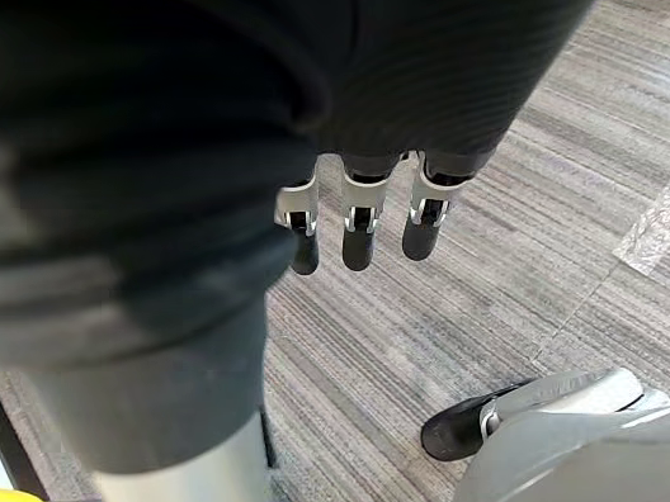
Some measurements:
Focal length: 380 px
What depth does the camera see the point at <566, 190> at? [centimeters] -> 60.2 cm or so.
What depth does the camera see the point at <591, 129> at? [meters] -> I'd estimate 0.626 m.
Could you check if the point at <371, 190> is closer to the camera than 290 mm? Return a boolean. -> True
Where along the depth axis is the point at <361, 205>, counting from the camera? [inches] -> Roughly 6.2 in.
